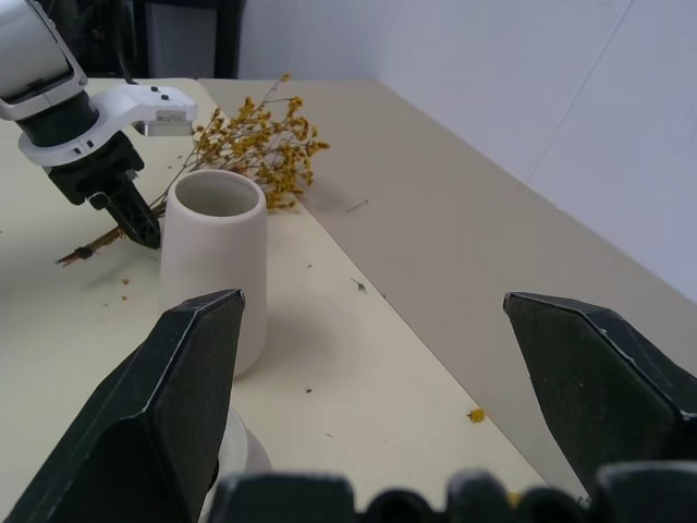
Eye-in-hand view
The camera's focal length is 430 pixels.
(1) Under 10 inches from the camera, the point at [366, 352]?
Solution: nope
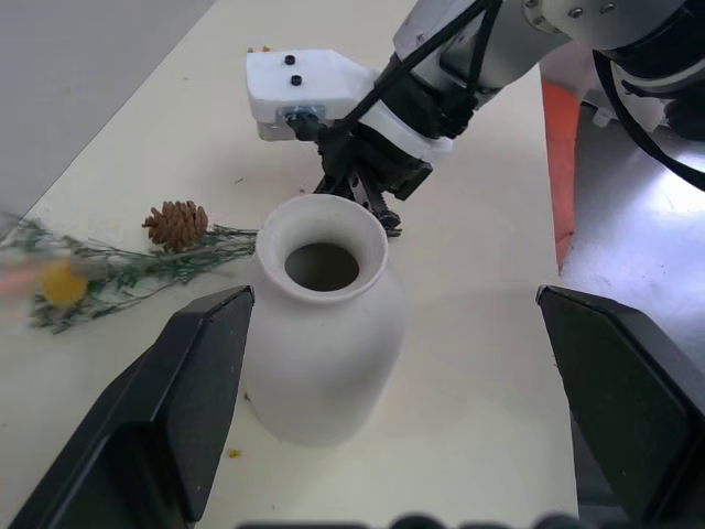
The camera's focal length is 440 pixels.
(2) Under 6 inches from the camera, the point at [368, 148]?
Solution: nope
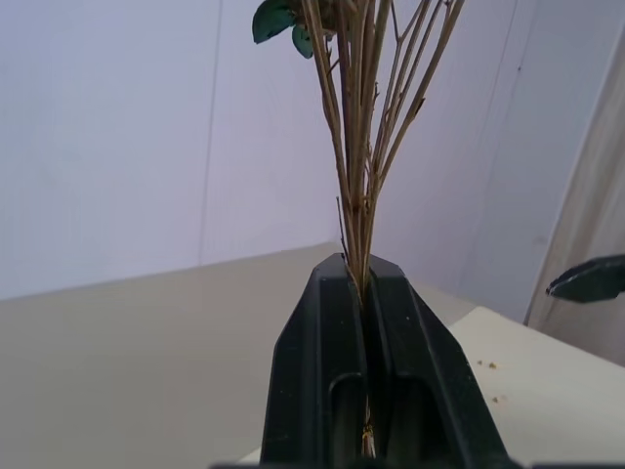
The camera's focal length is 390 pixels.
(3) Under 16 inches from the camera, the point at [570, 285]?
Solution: yep
